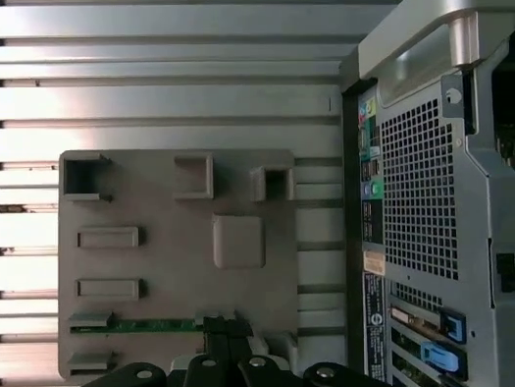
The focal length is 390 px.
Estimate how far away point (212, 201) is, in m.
0.356
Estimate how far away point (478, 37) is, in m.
0.205
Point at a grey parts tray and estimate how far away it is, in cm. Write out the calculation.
Position in the image: (176, 236)
Opposite edges: (59, 264), (296, 264)
Size in the image = 296 − 59 = 237 px
Physical size ≈ 21.6 cm
Distance = focal length × physical size / size in the image = 390 × 21.6 / 237 = 35.5 cm
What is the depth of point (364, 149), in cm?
33.8
